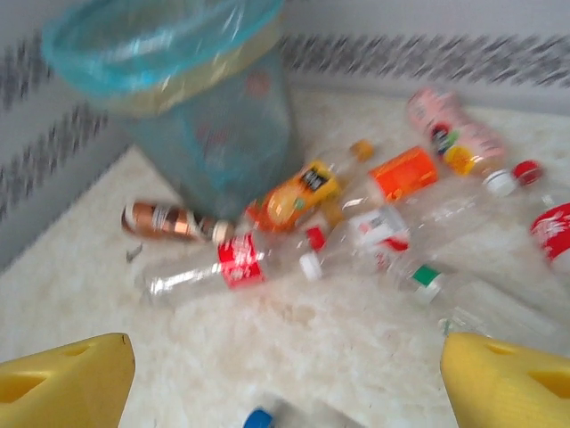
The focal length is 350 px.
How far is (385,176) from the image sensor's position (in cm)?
43.7

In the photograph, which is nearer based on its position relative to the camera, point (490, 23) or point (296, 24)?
point (490, 23)

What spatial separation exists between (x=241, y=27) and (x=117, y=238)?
0.410 m

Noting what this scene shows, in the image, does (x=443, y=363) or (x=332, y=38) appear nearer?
(x=443, y=363)

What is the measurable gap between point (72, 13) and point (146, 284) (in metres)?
0.342

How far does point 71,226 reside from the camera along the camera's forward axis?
0.627m

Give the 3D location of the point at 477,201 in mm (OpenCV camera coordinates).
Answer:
(234, -20, 424)

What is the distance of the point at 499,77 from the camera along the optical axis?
51.9 centimetres

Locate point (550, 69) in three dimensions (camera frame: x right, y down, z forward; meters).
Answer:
(0.368, -0.206, 0.481)

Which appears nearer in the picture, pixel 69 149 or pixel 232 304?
pixel 232 304

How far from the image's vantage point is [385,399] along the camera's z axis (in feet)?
1.112

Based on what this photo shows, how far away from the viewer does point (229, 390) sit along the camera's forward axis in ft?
1.248

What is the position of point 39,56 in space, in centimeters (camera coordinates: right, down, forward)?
(-44.1, -28.9, 62.2)

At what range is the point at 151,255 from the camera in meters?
0.534

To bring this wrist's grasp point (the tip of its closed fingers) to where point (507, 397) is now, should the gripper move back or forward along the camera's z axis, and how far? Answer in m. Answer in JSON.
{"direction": "back", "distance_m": 0.026}

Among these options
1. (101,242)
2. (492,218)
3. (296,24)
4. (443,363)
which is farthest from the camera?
(296,24)

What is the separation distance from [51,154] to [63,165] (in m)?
0.031

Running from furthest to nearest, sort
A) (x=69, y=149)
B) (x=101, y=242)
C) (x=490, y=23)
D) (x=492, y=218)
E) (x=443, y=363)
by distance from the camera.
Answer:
1. (x=69, y=149)
2. (x=101, y=242)
3. (x=490, y=23)
4. (x=492, y=218)
5. (x=443, y=363)

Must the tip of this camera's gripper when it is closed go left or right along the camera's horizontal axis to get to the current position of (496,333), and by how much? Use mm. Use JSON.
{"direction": "right", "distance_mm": 189}

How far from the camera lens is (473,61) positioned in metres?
0.521

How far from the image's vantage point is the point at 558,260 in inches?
13.56

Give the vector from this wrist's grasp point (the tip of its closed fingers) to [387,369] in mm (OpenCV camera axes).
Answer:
(104, 119, 261)

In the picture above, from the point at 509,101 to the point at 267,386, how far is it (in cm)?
53.8

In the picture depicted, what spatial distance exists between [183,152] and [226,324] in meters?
0.211

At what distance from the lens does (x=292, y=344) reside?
1.296ft

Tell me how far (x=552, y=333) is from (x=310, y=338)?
23.3cm

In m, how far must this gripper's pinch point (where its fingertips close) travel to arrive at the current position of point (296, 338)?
0.322
